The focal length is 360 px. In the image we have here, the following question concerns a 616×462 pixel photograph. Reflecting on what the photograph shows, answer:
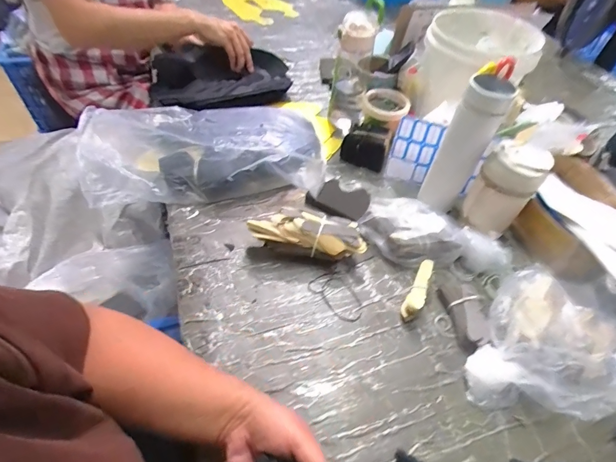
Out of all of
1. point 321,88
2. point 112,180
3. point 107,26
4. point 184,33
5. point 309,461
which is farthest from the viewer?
point 321,88

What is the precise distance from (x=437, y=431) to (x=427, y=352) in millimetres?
94

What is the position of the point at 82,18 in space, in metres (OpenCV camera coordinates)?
(-0.406, -0.384, 0.646)

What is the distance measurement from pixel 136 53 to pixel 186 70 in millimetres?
155

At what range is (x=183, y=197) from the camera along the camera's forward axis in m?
0.599

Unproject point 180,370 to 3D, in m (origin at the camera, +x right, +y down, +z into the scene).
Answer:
(-0.127, 0.139, 0.357)

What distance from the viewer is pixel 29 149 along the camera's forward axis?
2.763ft

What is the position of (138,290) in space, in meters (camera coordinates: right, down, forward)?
(-0.354, 0.125, 0.749)

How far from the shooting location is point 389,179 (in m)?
0.690

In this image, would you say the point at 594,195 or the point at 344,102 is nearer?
the point at 594,195

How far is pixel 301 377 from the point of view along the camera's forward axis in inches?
17.27

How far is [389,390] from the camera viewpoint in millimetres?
436

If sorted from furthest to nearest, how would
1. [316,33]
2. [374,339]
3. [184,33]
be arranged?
[316,33] > [184,33] > [374,339]

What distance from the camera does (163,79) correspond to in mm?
824

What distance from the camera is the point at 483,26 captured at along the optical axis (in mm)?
710

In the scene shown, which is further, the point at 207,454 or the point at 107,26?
the point at 107,26

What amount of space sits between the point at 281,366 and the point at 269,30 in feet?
3.319

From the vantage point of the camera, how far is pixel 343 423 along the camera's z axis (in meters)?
0.408

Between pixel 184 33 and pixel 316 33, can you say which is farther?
pixel 316 33

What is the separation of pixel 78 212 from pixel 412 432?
731 millimetres

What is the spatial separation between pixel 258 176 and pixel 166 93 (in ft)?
1.004

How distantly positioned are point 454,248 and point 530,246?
0.447 ft

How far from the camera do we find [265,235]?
52.8 centimetres
